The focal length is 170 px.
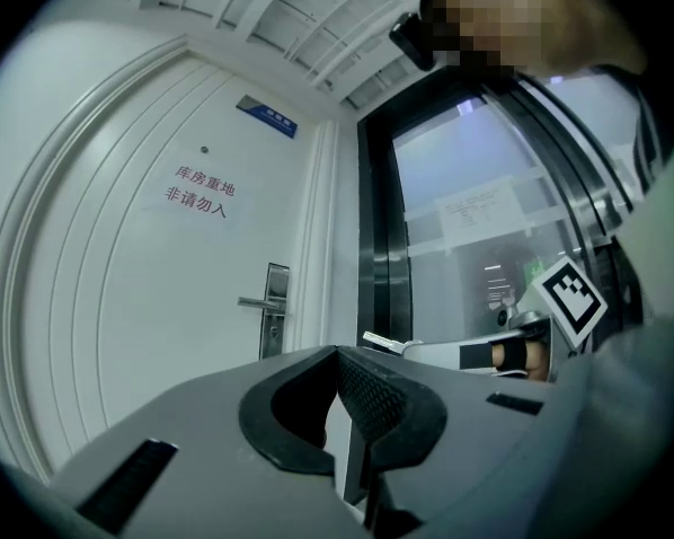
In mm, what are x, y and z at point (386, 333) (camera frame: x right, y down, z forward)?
(211, 275, 696)

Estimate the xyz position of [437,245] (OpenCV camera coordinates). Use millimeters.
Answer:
(418, -99, 644)

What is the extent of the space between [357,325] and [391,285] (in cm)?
23.3

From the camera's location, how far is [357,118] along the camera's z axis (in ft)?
3.668

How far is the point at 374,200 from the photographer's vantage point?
835 millimetres

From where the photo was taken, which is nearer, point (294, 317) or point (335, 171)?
point (294, 317)

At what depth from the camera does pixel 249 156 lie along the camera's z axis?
1.618 feet

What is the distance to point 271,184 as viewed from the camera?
0.543 metres

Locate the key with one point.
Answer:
[392,343]

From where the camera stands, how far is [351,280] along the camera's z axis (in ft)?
2.332

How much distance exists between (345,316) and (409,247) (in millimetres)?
417

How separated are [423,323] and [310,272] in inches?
18.81

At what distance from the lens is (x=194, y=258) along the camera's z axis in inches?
14.10

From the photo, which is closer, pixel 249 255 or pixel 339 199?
pixel 249 255

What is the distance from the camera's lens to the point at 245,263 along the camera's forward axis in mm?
452

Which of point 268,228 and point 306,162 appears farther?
point 306,162

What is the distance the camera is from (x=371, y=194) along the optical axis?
834 millimetres

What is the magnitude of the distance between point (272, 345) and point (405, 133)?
136.6cm
